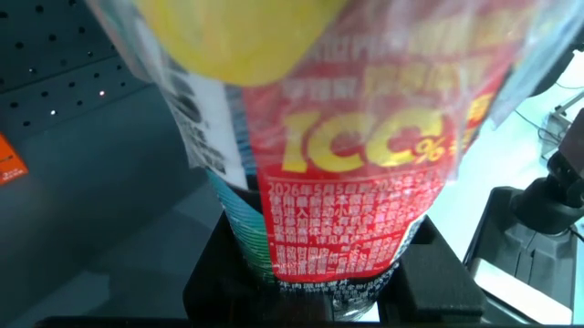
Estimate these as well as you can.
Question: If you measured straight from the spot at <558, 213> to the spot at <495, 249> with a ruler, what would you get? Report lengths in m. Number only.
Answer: 0.094

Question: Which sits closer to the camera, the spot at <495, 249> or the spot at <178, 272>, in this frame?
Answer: spot at <178, 272>

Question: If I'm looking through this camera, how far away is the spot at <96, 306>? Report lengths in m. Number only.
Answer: 0.201

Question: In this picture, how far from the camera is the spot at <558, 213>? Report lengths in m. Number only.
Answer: 0.404

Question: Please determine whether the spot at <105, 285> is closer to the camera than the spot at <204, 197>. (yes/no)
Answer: Yes.

